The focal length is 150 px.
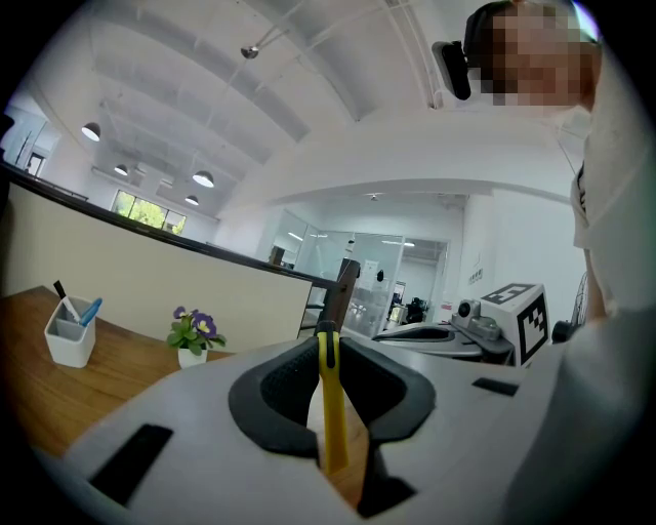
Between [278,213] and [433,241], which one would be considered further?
[278,213]

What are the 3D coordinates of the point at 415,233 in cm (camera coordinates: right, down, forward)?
(184.1, -58.5, 301.0)

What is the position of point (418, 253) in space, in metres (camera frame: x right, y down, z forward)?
(2.897, -0.225, 4.583)

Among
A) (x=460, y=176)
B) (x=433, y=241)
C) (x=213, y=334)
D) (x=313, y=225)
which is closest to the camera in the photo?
(x=213, y=334)

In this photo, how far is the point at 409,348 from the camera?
12.3 centimetres

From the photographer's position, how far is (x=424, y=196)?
3.016m

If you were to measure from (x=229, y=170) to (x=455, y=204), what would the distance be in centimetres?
634.0

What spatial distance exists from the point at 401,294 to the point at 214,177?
8.022m

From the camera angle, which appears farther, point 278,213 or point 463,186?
point 278,213

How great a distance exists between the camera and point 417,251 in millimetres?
4557

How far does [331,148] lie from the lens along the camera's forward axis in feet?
7.134

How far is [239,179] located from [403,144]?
5175 mm

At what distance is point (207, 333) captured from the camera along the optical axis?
0.262 meters

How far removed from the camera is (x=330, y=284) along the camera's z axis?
4.296 feet

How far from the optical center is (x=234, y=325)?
2.036ft

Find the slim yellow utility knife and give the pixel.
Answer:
(330,410)

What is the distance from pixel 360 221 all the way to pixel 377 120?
2327mm

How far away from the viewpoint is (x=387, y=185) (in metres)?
1.554
